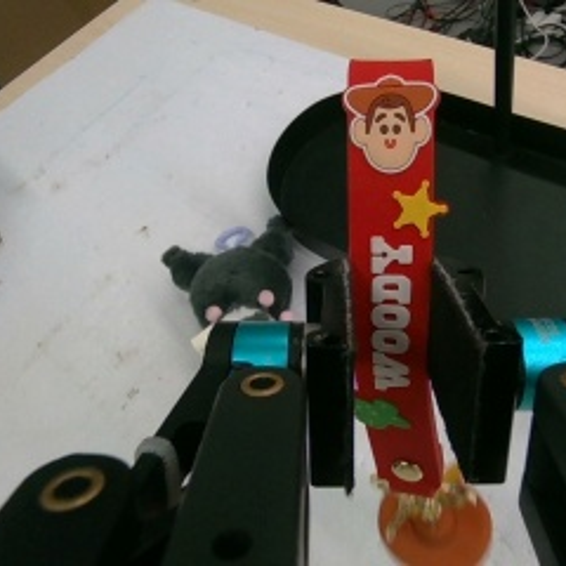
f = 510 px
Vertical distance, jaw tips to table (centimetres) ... 19.9
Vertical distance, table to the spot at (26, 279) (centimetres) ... 0.0
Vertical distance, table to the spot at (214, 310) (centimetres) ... 5.4
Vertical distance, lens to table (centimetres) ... 29.7
